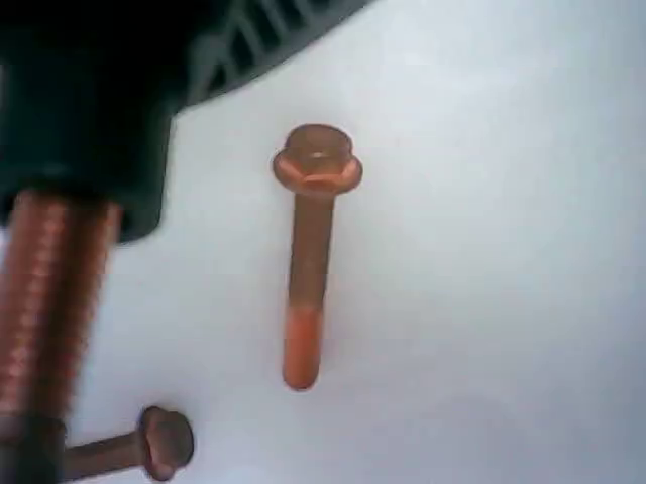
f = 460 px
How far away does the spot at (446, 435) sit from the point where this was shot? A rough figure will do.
It's about 30 cm away.
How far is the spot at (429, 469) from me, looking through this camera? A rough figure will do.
That's 29 cm.
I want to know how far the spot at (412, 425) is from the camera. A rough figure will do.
30 cm or so.
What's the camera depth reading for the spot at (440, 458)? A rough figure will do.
That's 30 cm.
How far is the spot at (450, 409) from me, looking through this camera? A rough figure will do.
The spot at (450, 409) sits about 30 cm away.
